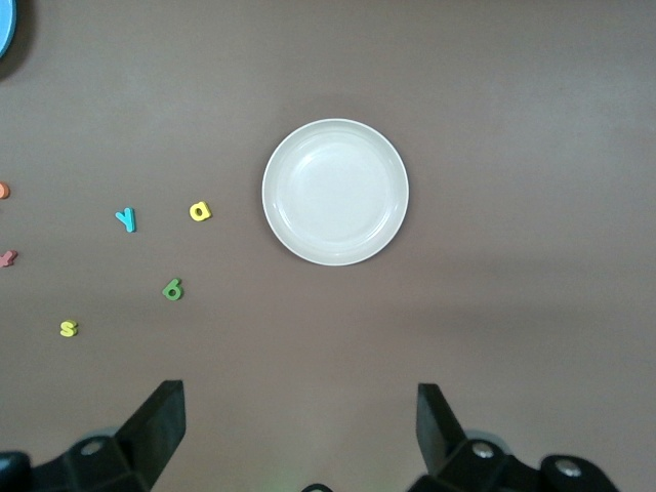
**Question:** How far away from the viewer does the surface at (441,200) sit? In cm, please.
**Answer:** 56.0 centimeters

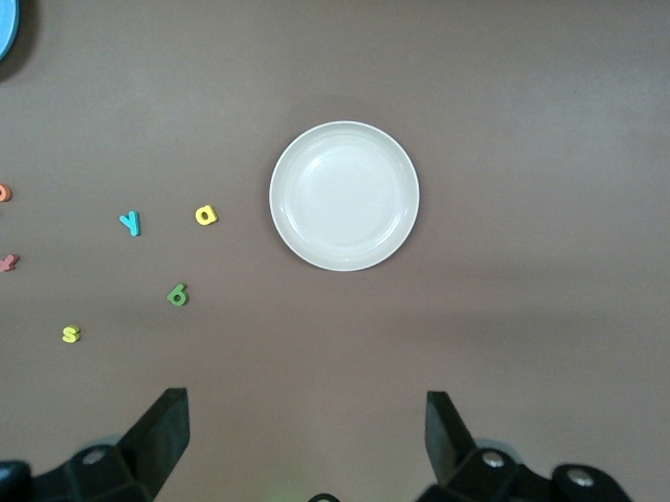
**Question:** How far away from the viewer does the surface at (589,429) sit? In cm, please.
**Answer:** 62.1 centimeters

